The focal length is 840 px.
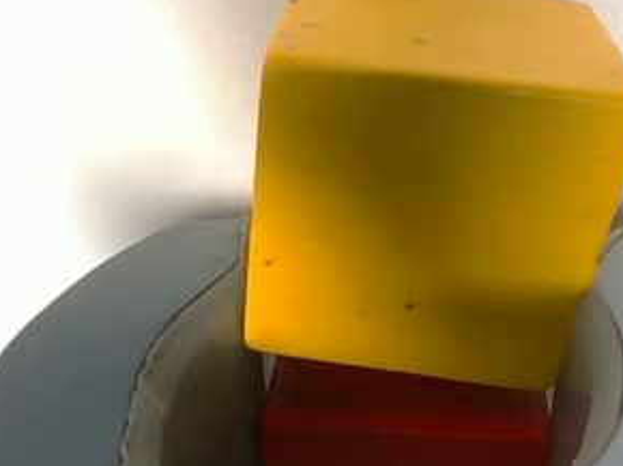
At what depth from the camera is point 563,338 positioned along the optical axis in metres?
0.100

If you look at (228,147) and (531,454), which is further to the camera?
(228,147)

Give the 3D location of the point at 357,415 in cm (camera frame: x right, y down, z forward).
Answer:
(0.6, 2.4, 11.1)

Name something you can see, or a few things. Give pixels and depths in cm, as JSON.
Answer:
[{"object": "small red block", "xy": [396, 458], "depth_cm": 11.1}]

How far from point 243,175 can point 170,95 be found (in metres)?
0.018

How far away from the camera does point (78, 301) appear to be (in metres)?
0.101

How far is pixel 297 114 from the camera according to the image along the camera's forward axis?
3.61 inches

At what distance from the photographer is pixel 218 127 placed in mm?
142

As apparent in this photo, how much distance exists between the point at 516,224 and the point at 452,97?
1.6cm

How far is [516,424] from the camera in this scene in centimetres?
11.0

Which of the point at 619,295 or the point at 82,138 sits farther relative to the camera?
the point at 82,138

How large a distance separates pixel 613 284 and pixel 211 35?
2.89 inches

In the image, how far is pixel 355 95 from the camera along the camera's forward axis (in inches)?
3.55

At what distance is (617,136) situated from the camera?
0.090m

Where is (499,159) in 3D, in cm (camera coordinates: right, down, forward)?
(2.0, -0.8, 9.2)

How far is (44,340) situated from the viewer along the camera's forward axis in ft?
0.309

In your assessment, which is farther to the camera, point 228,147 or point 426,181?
point 228,147

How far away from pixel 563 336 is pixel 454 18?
0.137ft
